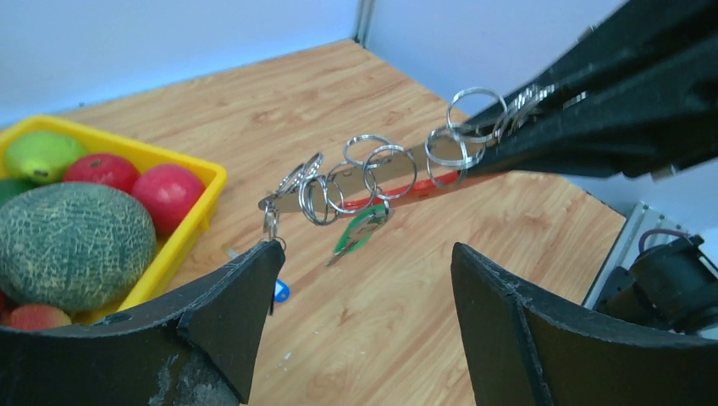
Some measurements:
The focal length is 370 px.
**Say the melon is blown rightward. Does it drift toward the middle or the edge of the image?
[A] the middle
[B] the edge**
A

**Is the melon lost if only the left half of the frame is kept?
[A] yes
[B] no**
B

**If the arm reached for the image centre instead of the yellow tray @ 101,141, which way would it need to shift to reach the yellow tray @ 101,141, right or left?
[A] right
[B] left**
B

